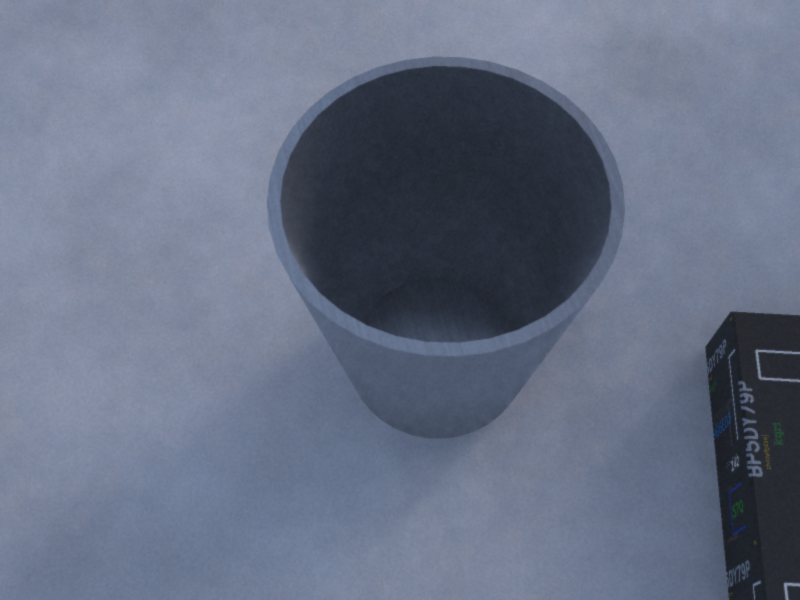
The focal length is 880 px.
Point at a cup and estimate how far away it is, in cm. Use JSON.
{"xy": [444, 232], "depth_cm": 26.4}
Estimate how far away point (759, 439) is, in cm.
23.4
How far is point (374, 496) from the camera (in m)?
0.255
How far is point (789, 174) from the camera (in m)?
0.304
